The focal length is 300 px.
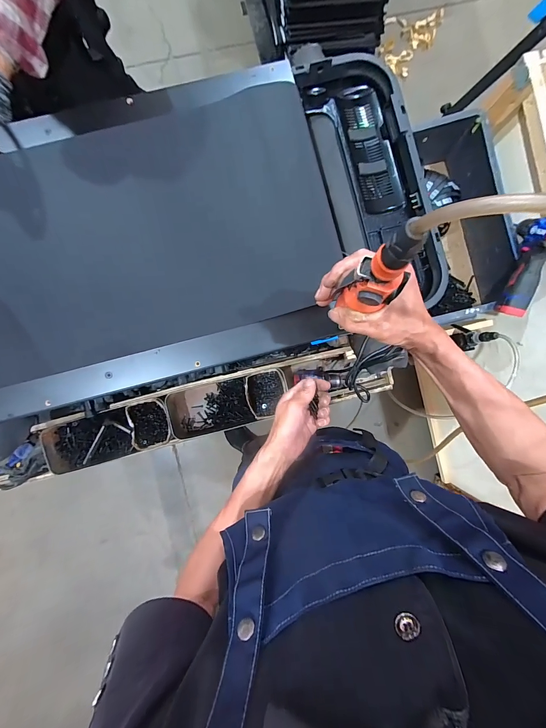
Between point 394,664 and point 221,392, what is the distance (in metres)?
0.700

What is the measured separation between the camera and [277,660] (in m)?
0.209

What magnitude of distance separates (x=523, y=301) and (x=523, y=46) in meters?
0.613

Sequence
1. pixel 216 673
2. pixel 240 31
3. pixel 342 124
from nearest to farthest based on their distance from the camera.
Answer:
pixel 216 673 < pixel 342 124 < pixel 240 31

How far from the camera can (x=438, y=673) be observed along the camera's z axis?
0.525 feet

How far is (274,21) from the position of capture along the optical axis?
125.4 cm

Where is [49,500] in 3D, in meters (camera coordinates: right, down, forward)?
(-1.196, 0.731, 1.597)

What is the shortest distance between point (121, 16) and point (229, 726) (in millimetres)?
2414

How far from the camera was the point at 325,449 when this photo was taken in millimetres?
568

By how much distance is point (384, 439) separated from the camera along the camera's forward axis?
56.95 inches

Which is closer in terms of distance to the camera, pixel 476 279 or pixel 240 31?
pixel 476 279

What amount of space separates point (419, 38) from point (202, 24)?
3.546ft

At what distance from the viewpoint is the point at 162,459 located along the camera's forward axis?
4.490 feet

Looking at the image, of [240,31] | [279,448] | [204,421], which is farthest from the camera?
[240,31]

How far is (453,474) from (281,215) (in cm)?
134.5

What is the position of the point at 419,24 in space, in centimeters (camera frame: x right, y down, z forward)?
(73.1, -169.5, 149.0)

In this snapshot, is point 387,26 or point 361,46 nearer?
point 361,46

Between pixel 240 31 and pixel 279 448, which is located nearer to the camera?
pixel 279 448

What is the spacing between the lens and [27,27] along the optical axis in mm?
506

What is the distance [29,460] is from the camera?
78.0cm

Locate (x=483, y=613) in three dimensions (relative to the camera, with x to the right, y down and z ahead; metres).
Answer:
(0.133, 0.158, 0.189)

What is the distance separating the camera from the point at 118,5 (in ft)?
4.688

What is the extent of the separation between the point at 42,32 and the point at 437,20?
1.927m
